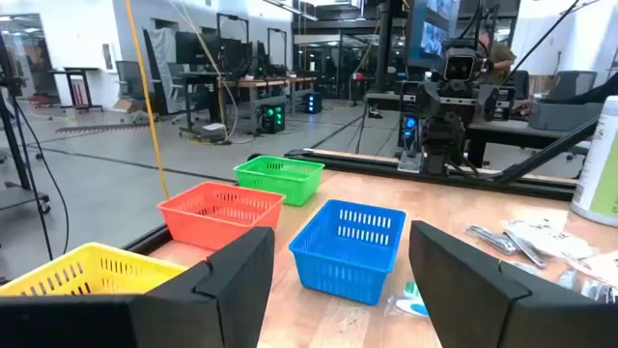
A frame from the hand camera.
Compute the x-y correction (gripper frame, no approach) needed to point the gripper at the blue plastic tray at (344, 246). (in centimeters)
Shift 4 cm to the right and 19 cm down.

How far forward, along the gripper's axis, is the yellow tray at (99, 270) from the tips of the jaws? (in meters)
0.19 m from the fingertips.

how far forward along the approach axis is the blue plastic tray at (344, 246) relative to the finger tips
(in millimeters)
Roughly 289 mm.

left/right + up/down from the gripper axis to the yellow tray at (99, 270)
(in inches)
The in-plane displacement from the gripper axis to the yellow tray at (99, 270) amounts to 10 in to the left and 6 in down.

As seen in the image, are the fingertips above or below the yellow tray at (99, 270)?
The fingertips appear above the yellow tray at (99, 270) in the image.

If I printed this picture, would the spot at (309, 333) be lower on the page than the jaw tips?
Yes.

